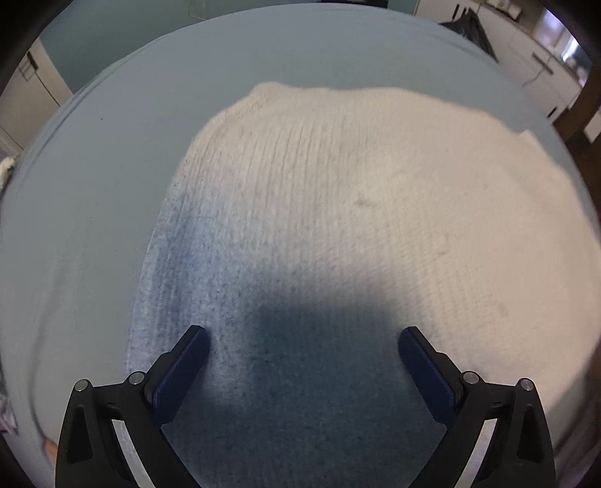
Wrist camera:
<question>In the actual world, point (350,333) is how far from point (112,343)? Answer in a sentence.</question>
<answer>The Euclidean distance from point (350,333) to point (112,343) measures 0.169 meters.</answer>
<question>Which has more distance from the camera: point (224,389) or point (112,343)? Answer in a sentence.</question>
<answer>Of point (112,343) and point (224,389), the one sitting further away is point (112,343).</answer>
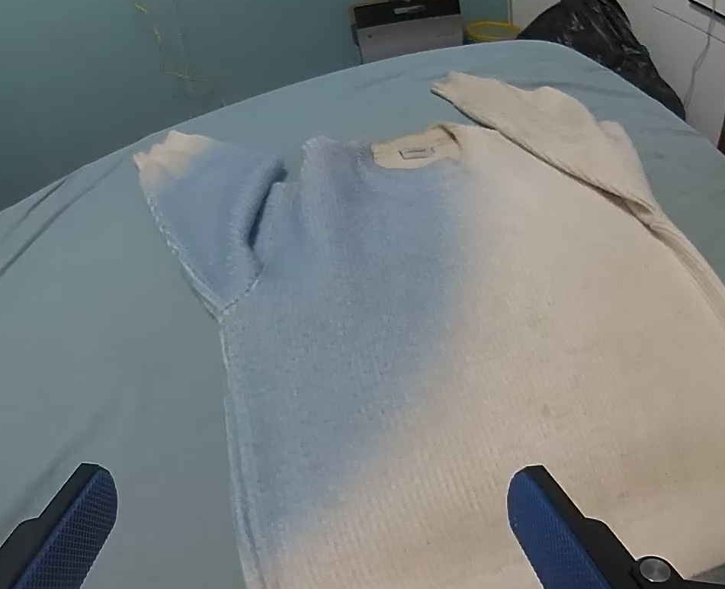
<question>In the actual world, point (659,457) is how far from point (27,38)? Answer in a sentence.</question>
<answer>The Euclidean distance from point (659,457) to point (27,38) measures 2.210 meters.</answer>
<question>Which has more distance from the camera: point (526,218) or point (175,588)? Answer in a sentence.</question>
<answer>Of point (175,588) and point (526,218), the one sitting further away is point (526,218).</answer>
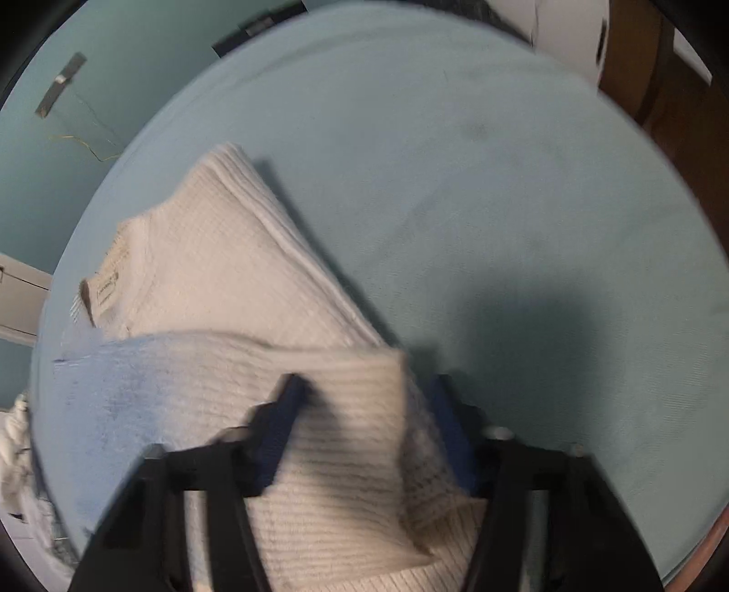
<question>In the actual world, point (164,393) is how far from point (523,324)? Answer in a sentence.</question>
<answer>The Euclidean distance from point (164,393) to point (523,324) measures 0.192 meters.</answer>
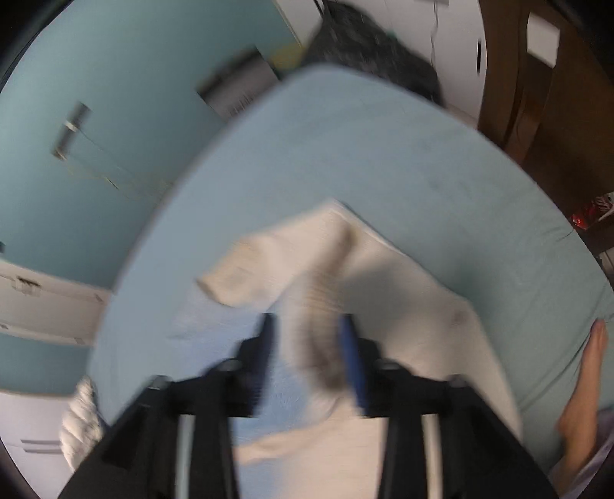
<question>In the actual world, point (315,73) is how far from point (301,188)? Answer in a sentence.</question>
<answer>The Euclidean distance from point (315,73) to point (301,188) measures 0.393 meters.</answer>
